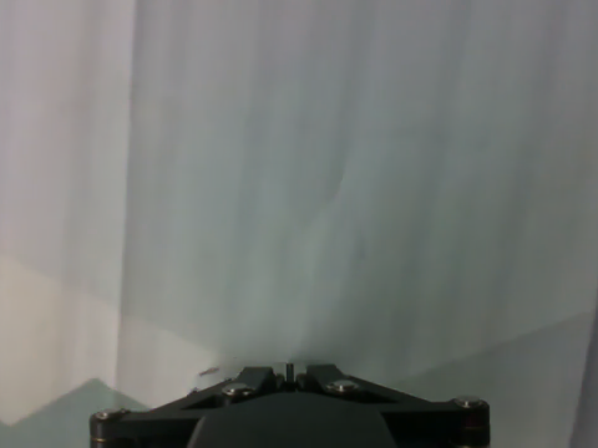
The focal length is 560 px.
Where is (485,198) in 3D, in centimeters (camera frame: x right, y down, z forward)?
(8.3, -1.1, 25.1)

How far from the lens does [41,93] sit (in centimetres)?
25.8

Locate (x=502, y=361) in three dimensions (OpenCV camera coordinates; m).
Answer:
(0.094, 0.064, 0.261)

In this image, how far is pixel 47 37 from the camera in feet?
0.834

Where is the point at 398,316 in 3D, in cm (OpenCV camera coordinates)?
(4.6, 4.3, 26.2)

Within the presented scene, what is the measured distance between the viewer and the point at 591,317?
10.05 inches

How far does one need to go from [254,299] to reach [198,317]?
2.9 cm

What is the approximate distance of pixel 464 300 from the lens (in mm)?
258

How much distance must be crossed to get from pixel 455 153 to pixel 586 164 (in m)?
0.056

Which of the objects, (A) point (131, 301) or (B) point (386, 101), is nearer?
(B) point (386, 101)

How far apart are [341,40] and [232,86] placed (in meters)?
0.052

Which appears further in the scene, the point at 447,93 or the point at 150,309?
the point at 150,309

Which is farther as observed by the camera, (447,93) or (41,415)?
(41,415)

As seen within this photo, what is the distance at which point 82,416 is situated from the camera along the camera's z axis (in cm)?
28.0

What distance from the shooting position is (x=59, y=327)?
0.274m

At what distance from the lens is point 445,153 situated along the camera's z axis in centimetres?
25.0

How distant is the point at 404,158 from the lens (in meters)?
0.251

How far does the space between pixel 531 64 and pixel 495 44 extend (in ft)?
0.058

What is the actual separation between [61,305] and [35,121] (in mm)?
88

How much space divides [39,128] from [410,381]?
0.685 feet

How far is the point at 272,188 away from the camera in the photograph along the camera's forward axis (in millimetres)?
257
